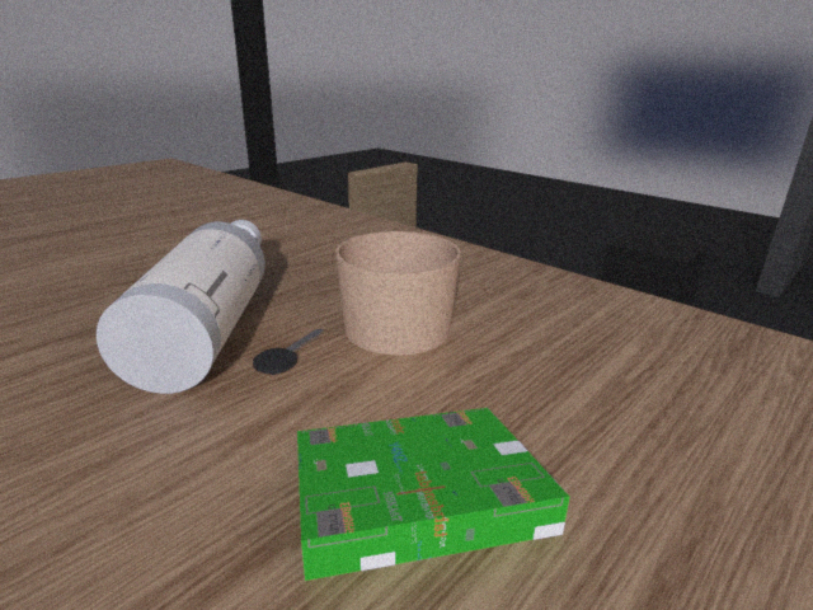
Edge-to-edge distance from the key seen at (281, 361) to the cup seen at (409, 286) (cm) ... 1.4 cm
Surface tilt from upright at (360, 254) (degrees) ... 4 degrees
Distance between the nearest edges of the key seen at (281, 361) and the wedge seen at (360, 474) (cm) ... 5.6 cm
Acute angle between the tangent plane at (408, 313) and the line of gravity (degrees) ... 4 degrees
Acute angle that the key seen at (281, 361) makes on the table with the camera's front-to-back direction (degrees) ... 30 degrees
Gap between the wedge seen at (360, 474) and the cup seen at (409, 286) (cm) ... 6.2 cm
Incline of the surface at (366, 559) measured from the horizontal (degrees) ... 90 degrees
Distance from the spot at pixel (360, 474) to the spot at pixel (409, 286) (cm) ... 12.3 cm
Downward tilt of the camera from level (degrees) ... 25 degrees
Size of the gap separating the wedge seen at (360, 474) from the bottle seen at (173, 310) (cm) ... 6.3 cm
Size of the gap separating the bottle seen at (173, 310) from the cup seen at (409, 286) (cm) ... 6.1 cm
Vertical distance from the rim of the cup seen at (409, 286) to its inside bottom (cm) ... 5.2 cm
